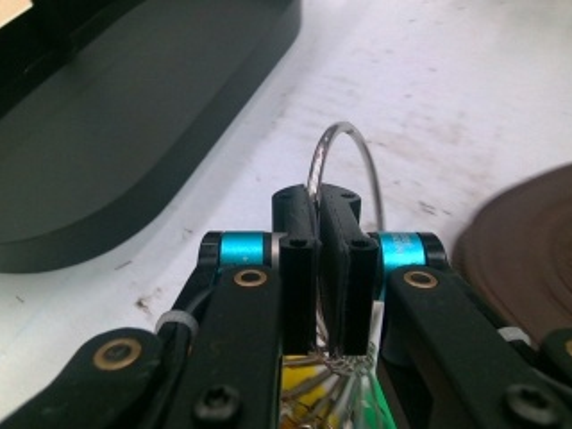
* **the point at (451, 142) depth value (centimetres):** 22
* **depth of the point at (565, 40) (centimetres):** 27
* **camera depth of the point at (302, 276) (centimetres):** 9
* **which farther the point at (420, 56) or the point at (476, 208):** point at (420, 56)
* **depth at the point at (106, 100) (centimetres):** 24
* **the point at (231, 83) depth (from camera) (centimetres):** 22
* **true distance the point at (302, 276) to the point at (476, 208) (centimetres):** 15
* **the point at (420, 56) / the point at (565, 40) distance (centimetres):** 10
